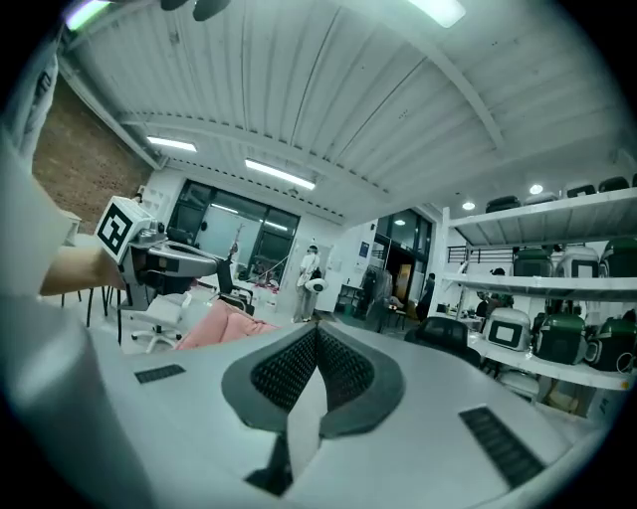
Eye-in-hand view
pixel 324,153 depth value = 2.02 meters
distance camera to the pink cushion at 224,324 = 0.76 meters
pixel 315,172 range from camera = 2.59 meters
